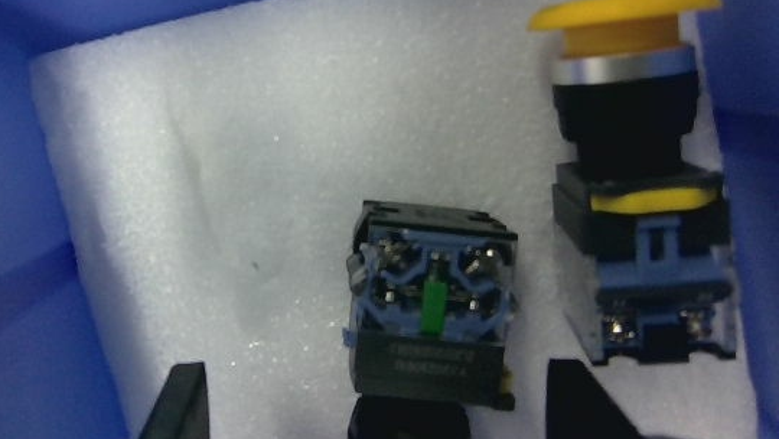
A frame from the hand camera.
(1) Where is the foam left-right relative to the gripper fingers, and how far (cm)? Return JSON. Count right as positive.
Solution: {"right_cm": -3.9}
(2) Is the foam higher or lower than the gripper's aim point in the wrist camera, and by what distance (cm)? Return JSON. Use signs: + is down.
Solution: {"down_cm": -5.7}
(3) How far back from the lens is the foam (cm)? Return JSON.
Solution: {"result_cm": 17.9}
